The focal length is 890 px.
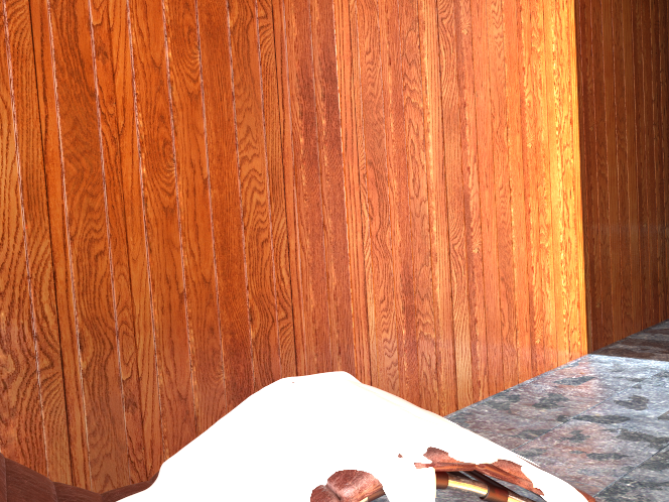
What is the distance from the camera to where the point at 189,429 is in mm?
2454

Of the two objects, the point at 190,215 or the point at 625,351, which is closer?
the point at 190,215

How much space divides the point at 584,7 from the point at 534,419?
2.04 metres

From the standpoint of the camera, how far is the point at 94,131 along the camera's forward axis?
2.20 m

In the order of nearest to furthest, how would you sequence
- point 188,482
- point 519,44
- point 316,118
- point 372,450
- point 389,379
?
point 372,450 < point 188,482 < point 316,118 < point 389,379 < point 519,44

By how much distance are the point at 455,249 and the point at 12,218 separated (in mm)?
1881

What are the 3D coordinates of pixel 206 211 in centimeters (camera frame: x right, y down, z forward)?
(-36, -11, 249)

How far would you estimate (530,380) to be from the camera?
3897 millimetres

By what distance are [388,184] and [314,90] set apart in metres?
0.48

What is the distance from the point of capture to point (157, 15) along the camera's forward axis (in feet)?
7.70

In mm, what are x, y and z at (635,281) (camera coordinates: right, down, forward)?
(1550, 159, 4764)

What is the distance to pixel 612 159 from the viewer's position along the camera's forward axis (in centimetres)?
453

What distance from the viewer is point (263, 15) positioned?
8.70 ft

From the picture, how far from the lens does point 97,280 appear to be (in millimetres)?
2213

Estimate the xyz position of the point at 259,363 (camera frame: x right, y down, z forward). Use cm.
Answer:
(-22, 34, 266)

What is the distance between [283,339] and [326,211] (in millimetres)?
445

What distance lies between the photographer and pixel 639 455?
2.90 meters

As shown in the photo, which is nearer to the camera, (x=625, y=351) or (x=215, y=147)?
(x=215, y=147)

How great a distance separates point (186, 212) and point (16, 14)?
2.26 feet

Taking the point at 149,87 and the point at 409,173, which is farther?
the point at 409,173

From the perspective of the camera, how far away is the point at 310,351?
9.30ft

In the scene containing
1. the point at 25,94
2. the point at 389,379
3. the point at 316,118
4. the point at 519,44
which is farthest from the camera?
the point at 519,44

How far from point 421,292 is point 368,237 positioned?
375mm
